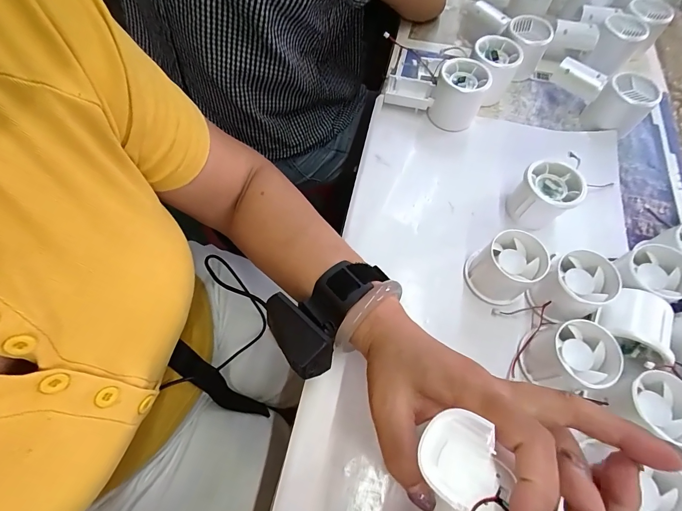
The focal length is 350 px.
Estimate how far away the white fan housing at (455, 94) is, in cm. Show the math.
Endpoints: (471, 59), (448, 131)
True size ≈ 9.0 cm
Size in pixels = sqrt((471 - 448)^2 + (131 - 59)^2) = 76 px
Depth = focal length * true size / size in pixels = 350 * 9.0 / 76 = 41.4 cm
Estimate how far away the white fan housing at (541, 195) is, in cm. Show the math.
Endpoints: (508, 215), (577, 169)
True size ≈ 8.5 cm
Size in pixels = sqrt((577 - 508)^2 + (215 - 169)^2) = 83 px
Depth = focal length * true size / size in pixels = 350 * 8.5 / 83 = 35.8 cm
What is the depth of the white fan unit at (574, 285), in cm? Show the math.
Endpoints: (602, 255), (551, 319)
True size ≈ 7.4 cm
Size in pixels = sqrt((602 - 551)^2 + (319 - 255)^2) = 82 px
Depth = focal length * true size / size in pixels = 350 * 7.4 / 82 = 31.6 cm
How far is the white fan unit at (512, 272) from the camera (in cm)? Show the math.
Endpoints: (473, 293), (539, 240)
True size ≈ 7.8 cm
Size in pixels = sqrt((539 - 473)^2 + (293 - 240)^2) = 85 px
Depth = focal length * true size / size in pixels = 350 * 7.8 / 85 = 32.1 cm
